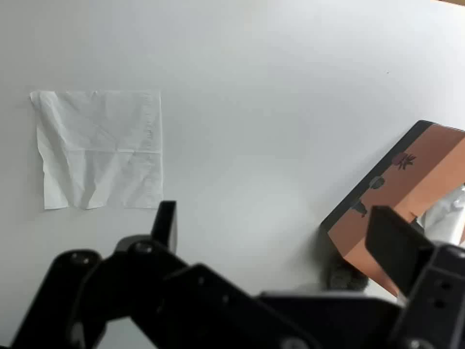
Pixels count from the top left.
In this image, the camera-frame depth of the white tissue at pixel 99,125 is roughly 24 in.
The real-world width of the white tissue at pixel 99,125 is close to 8 in.
